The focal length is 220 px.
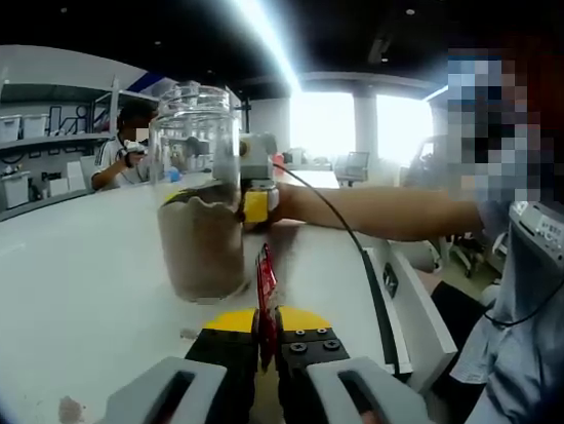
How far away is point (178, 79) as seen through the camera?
321.8 cm

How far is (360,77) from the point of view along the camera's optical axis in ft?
11.515

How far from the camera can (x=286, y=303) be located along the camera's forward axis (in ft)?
0.553

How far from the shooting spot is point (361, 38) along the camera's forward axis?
2.245m

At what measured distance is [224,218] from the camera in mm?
155

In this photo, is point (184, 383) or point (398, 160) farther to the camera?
point (398, 160)

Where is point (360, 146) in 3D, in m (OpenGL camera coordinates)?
(1.834, 1.515, -4.650)

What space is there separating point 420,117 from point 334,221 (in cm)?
547.5

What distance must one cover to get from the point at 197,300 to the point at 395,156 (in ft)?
17.395

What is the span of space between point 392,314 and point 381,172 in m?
5.043

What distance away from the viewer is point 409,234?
29.3cm

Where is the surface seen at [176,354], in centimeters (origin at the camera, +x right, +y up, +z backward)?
(-6.8, -9.4, -10.7)

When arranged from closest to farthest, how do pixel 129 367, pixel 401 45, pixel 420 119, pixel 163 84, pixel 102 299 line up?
1. pixel 129 367
2. pixel 102 299
3. pixel 401 45
4. pixel 163 84
5. pixel 420 119

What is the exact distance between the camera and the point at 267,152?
0.275 m

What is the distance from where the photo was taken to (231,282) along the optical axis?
16.8cm

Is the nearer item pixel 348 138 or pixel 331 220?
pixel 331 220

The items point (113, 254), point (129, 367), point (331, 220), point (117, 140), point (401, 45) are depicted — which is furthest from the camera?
point (401, 45)

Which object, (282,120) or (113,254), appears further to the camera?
(282,120)

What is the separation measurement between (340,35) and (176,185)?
339.1 cm

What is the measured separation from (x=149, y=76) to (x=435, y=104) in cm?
612.9

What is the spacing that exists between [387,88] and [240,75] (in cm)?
326.3

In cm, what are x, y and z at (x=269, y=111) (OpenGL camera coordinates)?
(-30.5, 248.4, -495.3)

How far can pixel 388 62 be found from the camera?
110.98 inches
